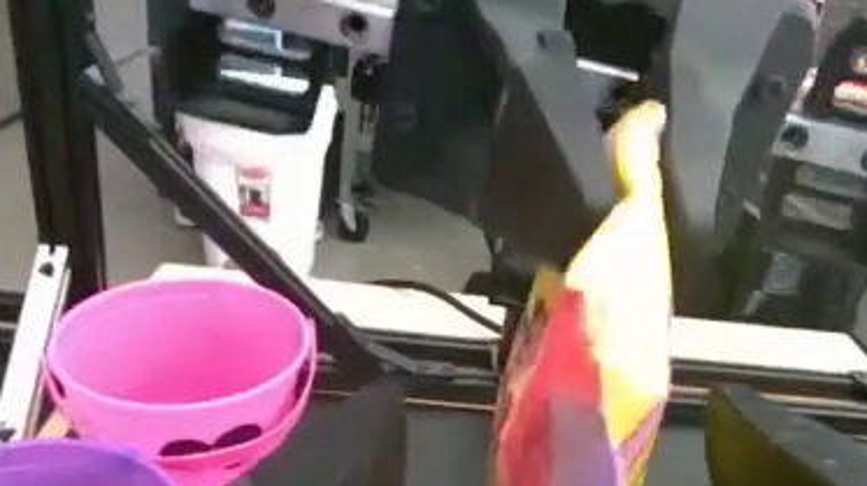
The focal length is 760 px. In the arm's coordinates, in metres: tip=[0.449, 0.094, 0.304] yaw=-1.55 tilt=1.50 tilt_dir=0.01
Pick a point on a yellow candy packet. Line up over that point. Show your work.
Yellow candy packet: at (586, 377)
Where the gripper would land: (561, 413)
Offset right in the picture ≈ -0.001 m
Offset up in the picture ≈ -0.020 m (measured parallel to the ground, though from here the point appears above the landing spot)
Picture right, in the arm's axes = (cos(yaw), sin(yaw)) = (cos(-1.55), sin(-1.55)) = (0.021, -1.000)
Picture up, in the arm's axes = (-sin(yaw), cos(yaw)) = (1.000, 0.021)
Move = offset right × picture right + offset up × picture up = -0.001 × (0.021, -1.000) + (-0.020) × (1.000, 0.021) = (-0.020, 0.001) m
New position = tip + move = (0.449, 0.094) + (-0.020, 0.001) = (0.429, 0.095) m
Distance to move = √((-0.020)² + 0.001²) = 0.02002 m
Lined up before the move (within 0.02 m)? 0.02002 ≥ 0.02, so no
